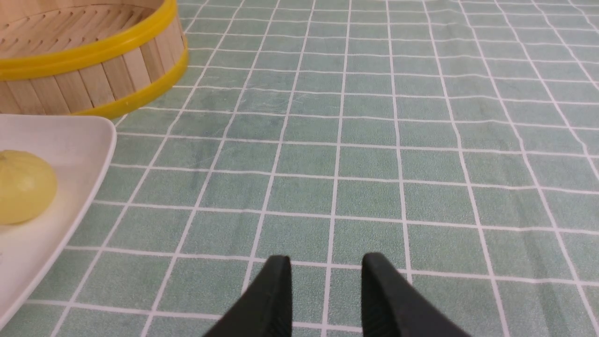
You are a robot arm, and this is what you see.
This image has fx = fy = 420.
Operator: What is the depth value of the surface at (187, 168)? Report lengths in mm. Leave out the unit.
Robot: 330
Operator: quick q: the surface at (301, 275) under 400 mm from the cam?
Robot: yep
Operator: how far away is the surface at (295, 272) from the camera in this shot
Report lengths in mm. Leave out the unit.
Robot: 257
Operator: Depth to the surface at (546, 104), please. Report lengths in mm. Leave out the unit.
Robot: 385
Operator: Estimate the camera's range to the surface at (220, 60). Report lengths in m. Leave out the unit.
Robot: 0.460
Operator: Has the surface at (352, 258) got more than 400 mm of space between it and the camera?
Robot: nope
